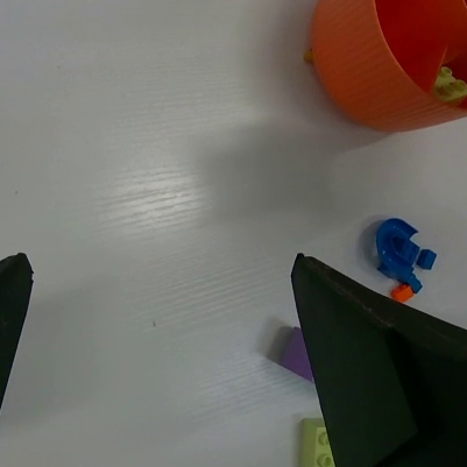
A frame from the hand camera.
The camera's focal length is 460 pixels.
Input: Someone faces the lens and wants the purple brick located at (296, 361). Starting from the tiny blue lego located at (397, 249), which way should they reach, their right or left?
Output: Right
Input: Would pulling the tiny blue lego located at (397, 249) to the right bring it closer to the centre of the photo?
Output: No
